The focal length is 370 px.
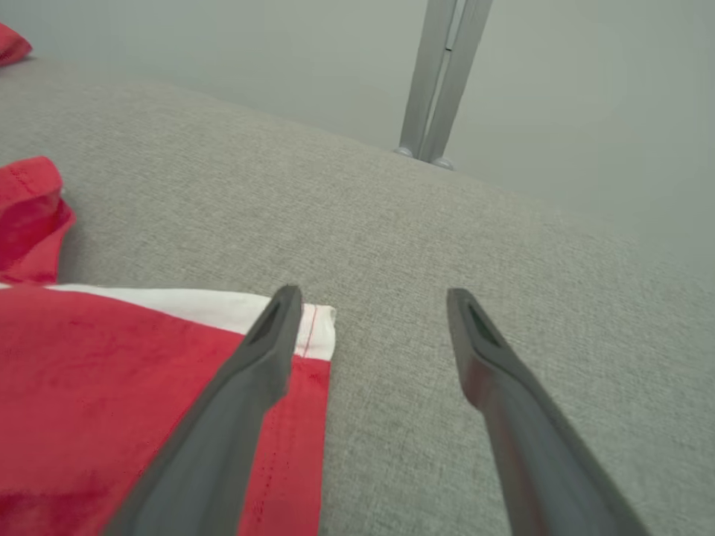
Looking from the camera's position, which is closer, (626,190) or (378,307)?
(378,307)

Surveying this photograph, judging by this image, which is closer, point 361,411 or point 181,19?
point 361,411

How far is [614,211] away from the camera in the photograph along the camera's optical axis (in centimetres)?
55.5

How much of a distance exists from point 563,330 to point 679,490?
7.8 cm

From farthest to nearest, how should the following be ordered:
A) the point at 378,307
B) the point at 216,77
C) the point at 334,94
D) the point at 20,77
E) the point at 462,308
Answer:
the point at 216,77 > the point at 334,94 > the point at 20,77 > the point at 378,307 > the point at 462,308

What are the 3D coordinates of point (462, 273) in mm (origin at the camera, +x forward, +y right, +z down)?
(207, 60, 3)

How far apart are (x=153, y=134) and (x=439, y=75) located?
41.5cm

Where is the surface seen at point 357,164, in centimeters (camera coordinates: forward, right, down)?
(28.8, 0.0, -8.2)

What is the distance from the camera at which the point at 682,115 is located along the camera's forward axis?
44.7 cm

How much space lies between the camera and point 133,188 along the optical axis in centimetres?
22.0

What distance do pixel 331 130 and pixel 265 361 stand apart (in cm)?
61.7

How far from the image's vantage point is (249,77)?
24.64 inches

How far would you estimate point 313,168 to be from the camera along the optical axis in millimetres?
271

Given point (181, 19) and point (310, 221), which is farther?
point (181, 19)

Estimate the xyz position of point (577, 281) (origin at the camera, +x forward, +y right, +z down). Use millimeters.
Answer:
(219, 133, 8)

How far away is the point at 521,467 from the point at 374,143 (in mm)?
617

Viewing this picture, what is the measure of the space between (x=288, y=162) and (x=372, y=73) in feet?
1.204

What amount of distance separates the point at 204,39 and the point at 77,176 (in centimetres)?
51.4

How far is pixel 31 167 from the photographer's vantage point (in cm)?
18.4

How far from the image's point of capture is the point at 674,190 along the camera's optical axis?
0.504 meters

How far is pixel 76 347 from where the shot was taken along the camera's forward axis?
12.8 cm

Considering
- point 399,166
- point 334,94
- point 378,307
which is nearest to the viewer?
point 378,307

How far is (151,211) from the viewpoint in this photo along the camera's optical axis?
0.208m
